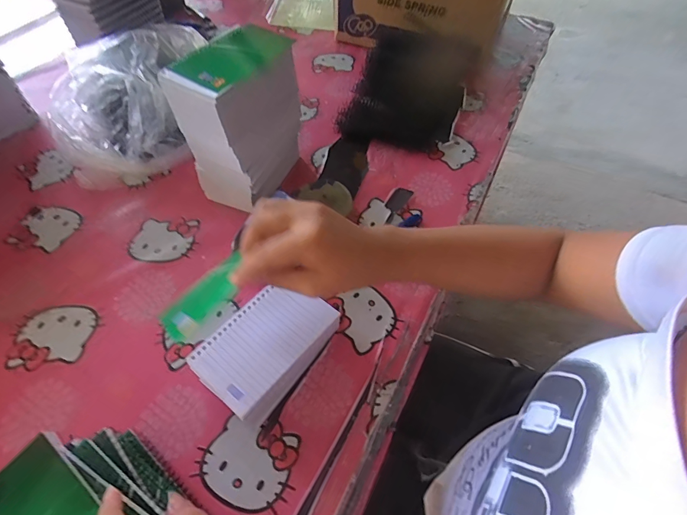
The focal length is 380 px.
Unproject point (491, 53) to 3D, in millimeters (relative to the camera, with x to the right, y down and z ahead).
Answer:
(289, -398, 743)

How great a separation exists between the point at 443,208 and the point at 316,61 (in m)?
0.436

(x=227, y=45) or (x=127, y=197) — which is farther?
(x=127, y=197)

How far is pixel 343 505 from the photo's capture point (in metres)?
0.326

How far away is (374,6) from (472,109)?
26.7 centimetres

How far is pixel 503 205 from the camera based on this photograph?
168.0cm

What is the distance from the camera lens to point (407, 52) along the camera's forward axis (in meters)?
0.717

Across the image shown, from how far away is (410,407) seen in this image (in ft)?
1.714

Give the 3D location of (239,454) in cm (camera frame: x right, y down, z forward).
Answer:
(-9.5, 18.1, 34.8)

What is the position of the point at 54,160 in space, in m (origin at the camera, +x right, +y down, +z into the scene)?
(-0.435, -0.145, 0.571)

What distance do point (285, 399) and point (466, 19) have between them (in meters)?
0.690

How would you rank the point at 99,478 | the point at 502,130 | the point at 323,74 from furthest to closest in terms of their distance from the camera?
1. the point at 323,74
2. the point at 502,130
3. the point at 99,478

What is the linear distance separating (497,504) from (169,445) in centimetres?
28.4

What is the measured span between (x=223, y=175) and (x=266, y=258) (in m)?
0.249

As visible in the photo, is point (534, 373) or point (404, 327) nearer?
point (404, 327)

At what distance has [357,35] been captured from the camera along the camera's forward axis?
753 millimetres

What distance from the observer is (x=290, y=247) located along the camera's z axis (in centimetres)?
27.4

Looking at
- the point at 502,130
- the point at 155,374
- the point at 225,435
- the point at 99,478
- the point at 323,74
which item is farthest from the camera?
the point at 323,74

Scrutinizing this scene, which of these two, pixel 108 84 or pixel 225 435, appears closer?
pixel 225 435

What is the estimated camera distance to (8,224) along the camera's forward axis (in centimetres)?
50.0

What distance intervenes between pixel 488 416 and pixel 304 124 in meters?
0.515

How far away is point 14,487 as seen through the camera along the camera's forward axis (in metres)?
0.262

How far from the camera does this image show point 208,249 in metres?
0.482
